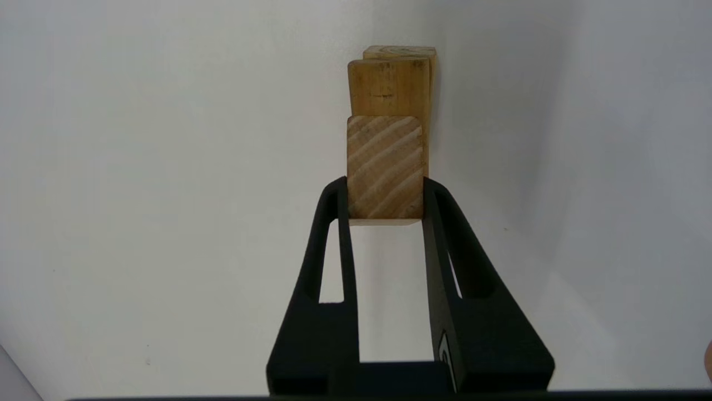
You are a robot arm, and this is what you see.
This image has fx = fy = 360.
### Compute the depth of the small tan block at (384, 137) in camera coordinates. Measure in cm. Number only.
12

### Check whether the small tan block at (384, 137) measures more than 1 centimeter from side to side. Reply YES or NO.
YES

